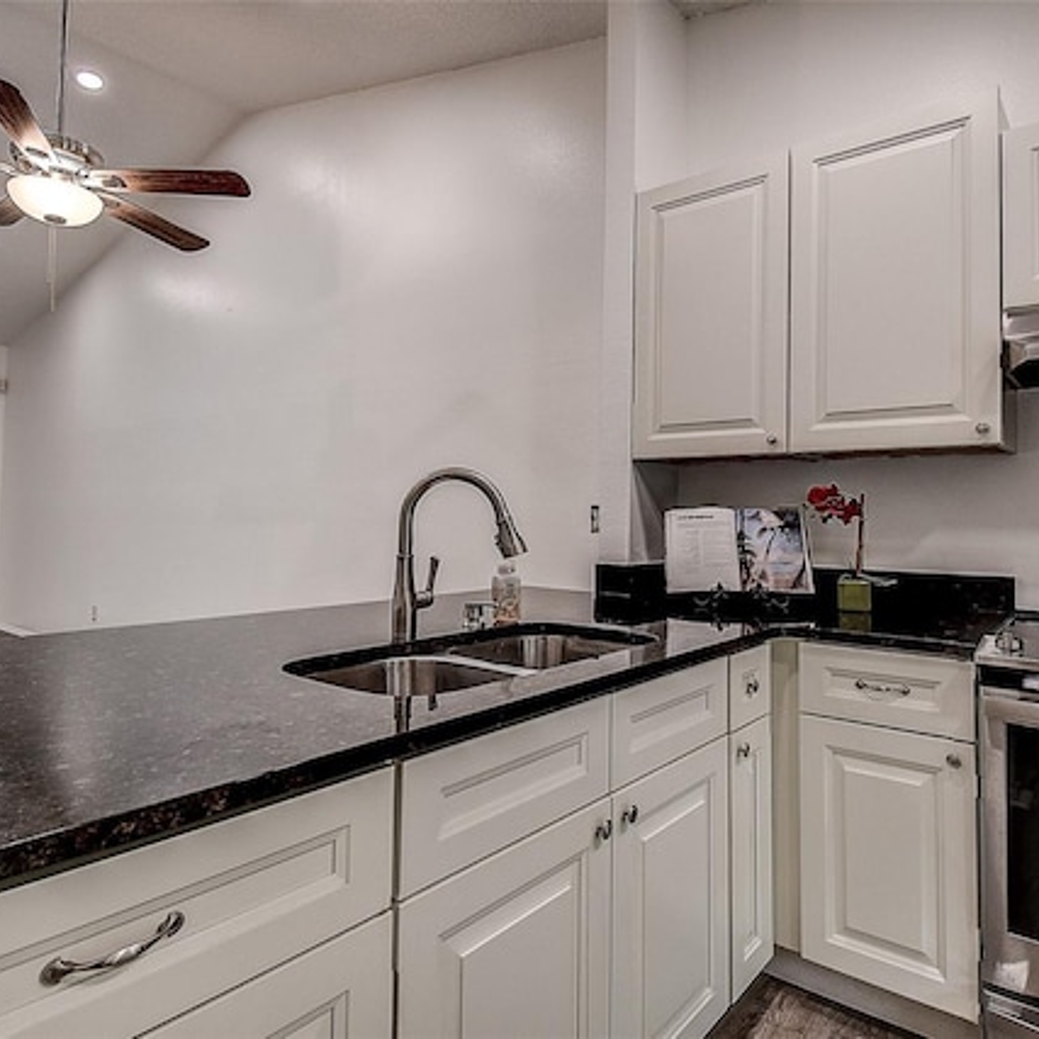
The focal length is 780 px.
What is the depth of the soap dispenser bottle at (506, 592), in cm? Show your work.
Edges: (506, 559), (506, 624)
Actual span ≈ 16.5 cm
Span in the image = 624 - 559 = 65 px
Distance = focal length × actual span / span in the image = 780 × 16.5 / 65 = 198.0 cm
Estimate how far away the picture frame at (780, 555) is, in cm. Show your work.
Edges: (776, 507), (776, 593)
Actual span ≈ 24.9 cm
Span in the image = 593 - 507 = 86 px
Distance = focal length × actual span / span in the image = 780 × 24.9 / 86 = 225.8 cm
